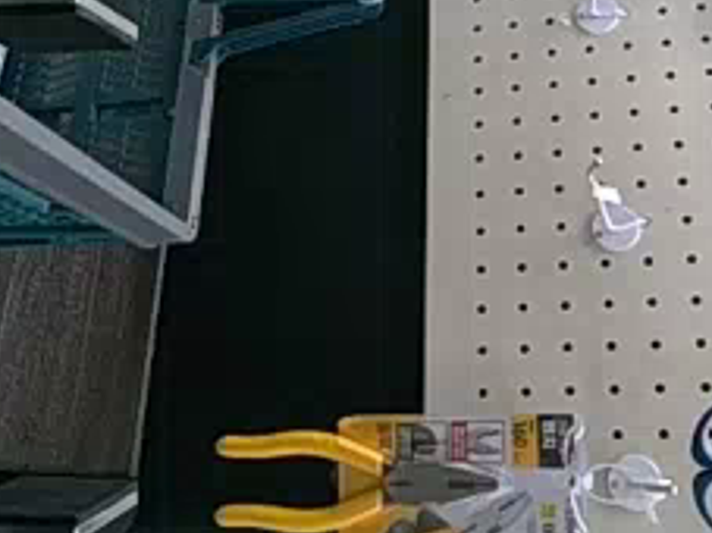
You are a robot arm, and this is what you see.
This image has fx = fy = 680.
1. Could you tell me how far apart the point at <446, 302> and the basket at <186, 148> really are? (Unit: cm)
20.1 cm
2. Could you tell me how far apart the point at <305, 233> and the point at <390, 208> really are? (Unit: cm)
7.5 cm
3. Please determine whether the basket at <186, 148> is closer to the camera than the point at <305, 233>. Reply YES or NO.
YES
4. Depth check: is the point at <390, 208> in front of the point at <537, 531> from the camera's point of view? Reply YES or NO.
NO
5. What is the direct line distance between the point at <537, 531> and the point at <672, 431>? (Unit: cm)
12.9 cm
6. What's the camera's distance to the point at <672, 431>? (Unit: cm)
41.6 cm
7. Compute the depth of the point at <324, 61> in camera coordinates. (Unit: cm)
62.2 cm
